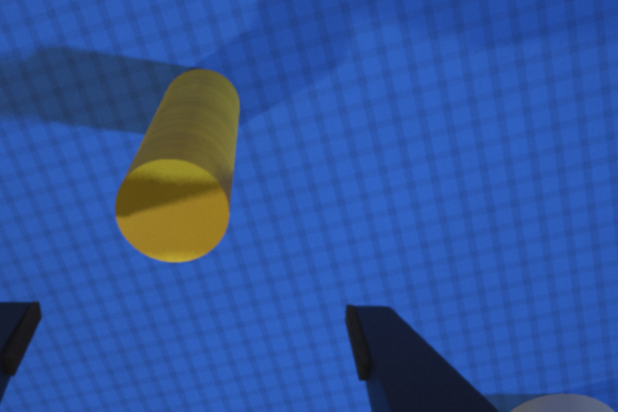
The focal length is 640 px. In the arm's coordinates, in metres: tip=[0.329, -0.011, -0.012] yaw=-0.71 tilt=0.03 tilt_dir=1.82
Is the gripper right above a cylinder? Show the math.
Cylinder: pixel (183, 171)
Spot straight below the gripper: (203, 241)
Error right in the image ≈ -0.004 m
Error up in the image ≈ 0.019 m
Image right, in the arm's axes = (cos(yaw), sin(yaw)) = (cos(-0.71), sin(-0.71)) = (0.758, -0.652)
Image up, in the arm's axes = (-sin(yaw), cos(yaw)) = (0.652, 0.758)
Move = error right × image right + error up × image up = -0.004 × (0.758, -0.652) + 0.019 × (0.652, 0.758) = (0.009, 0.017) m
Target = tip + move = (0.329, -0.011) + (0.009, 0.017) = (0.338, 0.006) m
Distance to move = √(0.009² + 0.017²) = 0.019 m
Lined up (within 0.02 m)? 0.019 < 0.02, so yes
